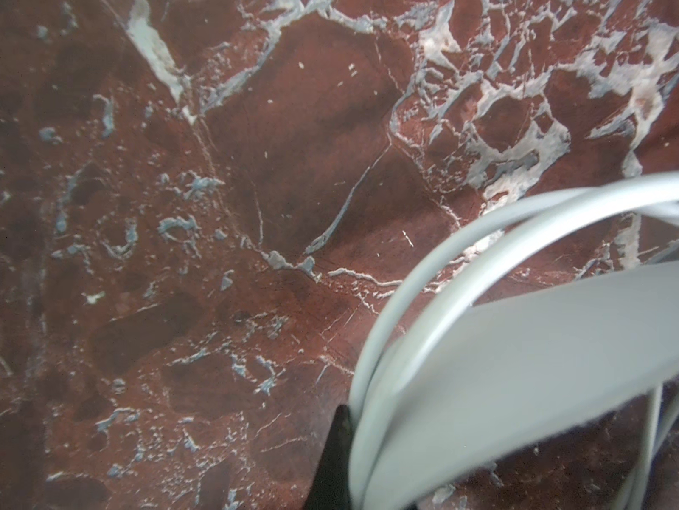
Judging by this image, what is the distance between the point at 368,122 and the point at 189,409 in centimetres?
15.0

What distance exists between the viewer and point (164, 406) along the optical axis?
5.53 inches

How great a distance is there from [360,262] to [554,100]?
113 millimetres

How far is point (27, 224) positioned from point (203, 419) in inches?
4.40

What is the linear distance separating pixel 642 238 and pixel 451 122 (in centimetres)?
10.9

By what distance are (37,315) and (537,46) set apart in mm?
251

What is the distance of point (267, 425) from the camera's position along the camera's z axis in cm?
14.1

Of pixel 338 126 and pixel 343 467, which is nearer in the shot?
pixel 343 467

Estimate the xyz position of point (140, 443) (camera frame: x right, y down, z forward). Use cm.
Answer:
(-9.4, 8.3, 14.2)

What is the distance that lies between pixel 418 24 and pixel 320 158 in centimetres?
6.9

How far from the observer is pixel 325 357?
13.7cm

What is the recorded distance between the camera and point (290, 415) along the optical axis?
14.0 cm

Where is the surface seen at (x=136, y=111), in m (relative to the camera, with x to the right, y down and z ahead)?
(-0.086, -0.057, 0.129)

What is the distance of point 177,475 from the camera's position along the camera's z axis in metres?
0.14

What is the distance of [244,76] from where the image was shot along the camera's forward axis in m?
0.13

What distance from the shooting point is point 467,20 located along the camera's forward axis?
0.12m

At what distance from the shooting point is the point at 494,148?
0.13 meters

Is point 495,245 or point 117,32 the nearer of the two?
point 495,245

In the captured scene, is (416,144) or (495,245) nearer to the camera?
(495,245)

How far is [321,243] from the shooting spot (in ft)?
0.43

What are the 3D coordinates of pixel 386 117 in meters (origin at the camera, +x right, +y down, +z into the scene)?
(0.021, -0.057, 0.127)
